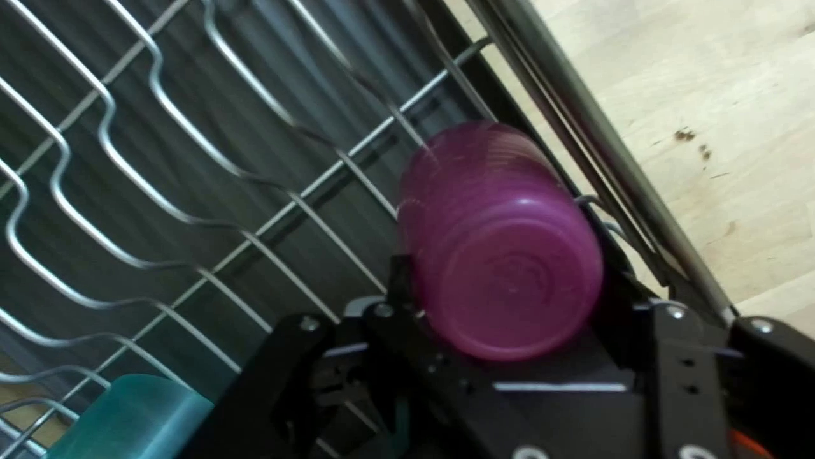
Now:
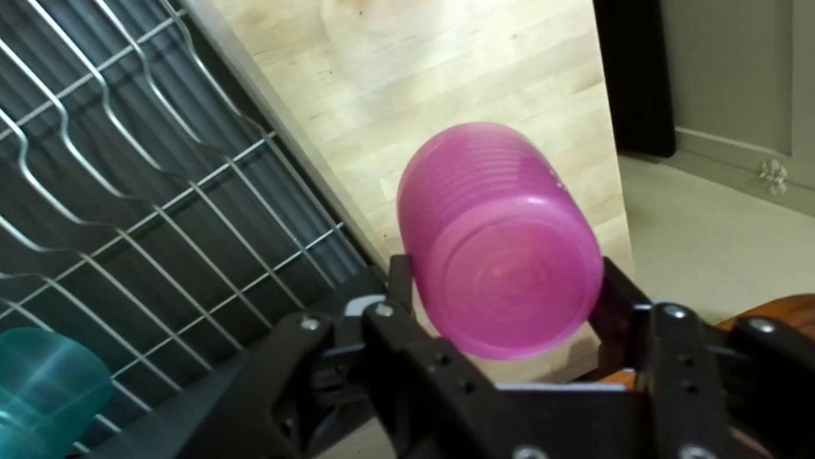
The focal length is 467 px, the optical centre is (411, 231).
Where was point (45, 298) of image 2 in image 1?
[163, 331]
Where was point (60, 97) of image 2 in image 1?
[152, 33]
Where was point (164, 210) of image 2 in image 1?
[304, 199]
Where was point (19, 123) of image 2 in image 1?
[106, 79]
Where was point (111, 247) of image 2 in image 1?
[238, 257]
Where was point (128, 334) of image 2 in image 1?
hidden
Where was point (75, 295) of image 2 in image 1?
[195, 325]
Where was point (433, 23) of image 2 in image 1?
out of view
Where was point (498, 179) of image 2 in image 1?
moved
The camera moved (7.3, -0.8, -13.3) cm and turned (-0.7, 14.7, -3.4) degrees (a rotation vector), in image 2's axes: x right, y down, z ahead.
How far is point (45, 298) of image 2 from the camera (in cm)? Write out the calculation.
In image 1: (163, 331)
Lens distortion: small
With the camera's turn undone = (163, 331) rotated by (0.7, -14.7, 3.4) degrees = (-25, 323)
Parallax in x = -25 − 45 = -70 px
Pixels from centre = -25 − 411 = -436 px
Depth = (focal length × move right − pixels from centre × move ahead) / parallax = (467 × 7.3 − (-436) × (-13.3)) / (-70) = (3409.1 − 5798.8) / (-70) = -2389.7 / (-70) = 34.1 cm
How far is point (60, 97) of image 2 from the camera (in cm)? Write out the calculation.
In image 1: (152, 33)
Lens distortion: small
With the camera's turn undone = (152, 33) rotated by (0.7, -14.7, 3.4) degrees = (-21, -38)
Parallax in y = -38 − 97 = -135 px
Pixels from centre = -38 − 231 = -269 px
Depth = (focal length × move down − pixels from centre × move ahead) / parallax = (467 × (-0.8) − (-269) × (-13.3)) / (-135) = (-373.6 − 3577.7) / (-135) = -3951.3 / (-135) = 29.3 cm
